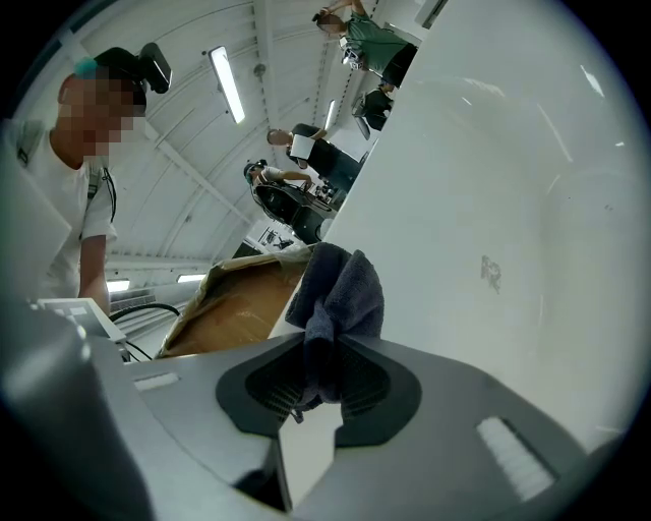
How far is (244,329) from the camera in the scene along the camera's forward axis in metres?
0.189

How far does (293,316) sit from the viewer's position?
10.6 cm

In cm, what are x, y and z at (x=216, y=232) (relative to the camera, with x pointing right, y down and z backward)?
(-299.3, -73.8, -366.4)

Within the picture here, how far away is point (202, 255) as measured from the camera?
365.2cm

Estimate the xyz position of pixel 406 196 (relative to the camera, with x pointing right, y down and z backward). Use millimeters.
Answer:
(102, -79, -172)

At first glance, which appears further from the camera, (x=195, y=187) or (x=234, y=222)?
(x=234, y=222)

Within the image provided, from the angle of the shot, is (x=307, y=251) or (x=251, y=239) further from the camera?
(x=251, y=239)

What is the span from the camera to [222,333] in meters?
0.184

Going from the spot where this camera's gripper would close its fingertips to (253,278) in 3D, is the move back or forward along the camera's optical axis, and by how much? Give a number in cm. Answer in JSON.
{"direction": "forward", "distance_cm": 10.8}

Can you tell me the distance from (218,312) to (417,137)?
1.422 feet

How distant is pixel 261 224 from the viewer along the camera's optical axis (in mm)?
4838

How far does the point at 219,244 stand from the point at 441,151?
17.301 ft

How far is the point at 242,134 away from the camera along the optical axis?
227.6 centimetres

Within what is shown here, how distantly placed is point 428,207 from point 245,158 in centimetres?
397.4

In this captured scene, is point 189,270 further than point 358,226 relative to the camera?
Yes

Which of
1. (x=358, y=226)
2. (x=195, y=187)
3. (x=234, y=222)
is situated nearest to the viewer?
(x=358, y=226)

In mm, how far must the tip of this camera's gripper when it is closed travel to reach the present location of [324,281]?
38

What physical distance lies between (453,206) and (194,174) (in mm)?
3104

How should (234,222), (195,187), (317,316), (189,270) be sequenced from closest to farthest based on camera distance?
(317,316)
(195,187)
(189,270)
(234,222)

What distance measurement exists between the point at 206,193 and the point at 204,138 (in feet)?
3.812

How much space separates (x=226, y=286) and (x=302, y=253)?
129 mm

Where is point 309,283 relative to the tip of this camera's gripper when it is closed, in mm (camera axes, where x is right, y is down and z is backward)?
(-4, -36, -3)

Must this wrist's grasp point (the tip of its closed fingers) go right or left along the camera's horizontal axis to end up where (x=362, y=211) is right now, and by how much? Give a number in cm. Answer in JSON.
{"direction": "right", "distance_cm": 4.7}

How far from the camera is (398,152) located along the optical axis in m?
0.191

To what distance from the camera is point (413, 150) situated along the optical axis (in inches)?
7.63

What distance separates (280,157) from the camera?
396.4 cm

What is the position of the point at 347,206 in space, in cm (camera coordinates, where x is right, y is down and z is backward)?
(2.4, -5.9, -16.2)
